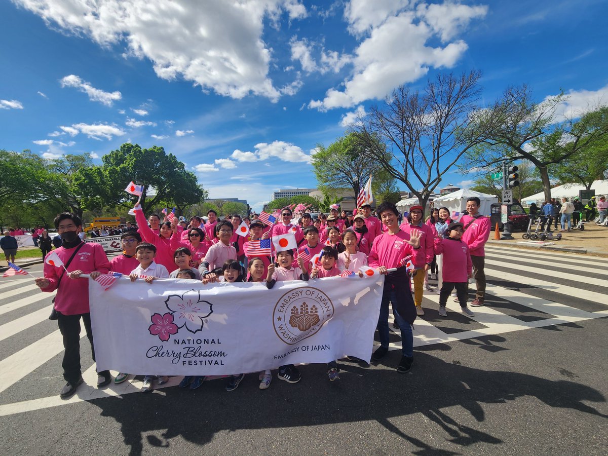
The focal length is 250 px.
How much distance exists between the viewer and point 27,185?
2880cm

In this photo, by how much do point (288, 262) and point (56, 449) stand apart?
8.66 feet

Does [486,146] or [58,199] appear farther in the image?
[58,199]

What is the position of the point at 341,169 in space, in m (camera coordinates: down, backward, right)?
(-7.62, -32.47, 4.85)

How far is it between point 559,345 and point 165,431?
4.77 metres

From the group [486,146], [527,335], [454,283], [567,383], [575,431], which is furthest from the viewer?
[486,146]

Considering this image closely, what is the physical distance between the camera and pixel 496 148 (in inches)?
804

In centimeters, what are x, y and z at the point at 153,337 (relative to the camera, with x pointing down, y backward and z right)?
(125, -285, -172)

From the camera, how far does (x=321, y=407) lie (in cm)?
245

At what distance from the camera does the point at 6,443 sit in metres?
2.19

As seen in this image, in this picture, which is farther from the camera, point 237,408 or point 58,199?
point 58,199

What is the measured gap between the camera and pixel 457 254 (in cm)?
442

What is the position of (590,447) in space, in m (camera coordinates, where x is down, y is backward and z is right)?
(1.68, -1.91, 2.19)

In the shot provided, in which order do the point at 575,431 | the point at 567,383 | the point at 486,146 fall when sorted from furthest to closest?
1. the point at 486,146
2. the point at 567,383
3. the point at 575,431

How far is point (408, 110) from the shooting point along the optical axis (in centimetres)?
1756

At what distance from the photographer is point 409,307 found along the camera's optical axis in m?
3.05

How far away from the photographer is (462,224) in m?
4.69

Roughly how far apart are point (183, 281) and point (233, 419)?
1.51m

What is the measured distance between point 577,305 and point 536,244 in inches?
333

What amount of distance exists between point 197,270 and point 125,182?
34666 mm

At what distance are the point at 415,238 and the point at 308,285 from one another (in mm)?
1414

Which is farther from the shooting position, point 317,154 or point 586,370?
point 317,154

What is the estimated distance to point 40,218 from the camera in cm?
4612
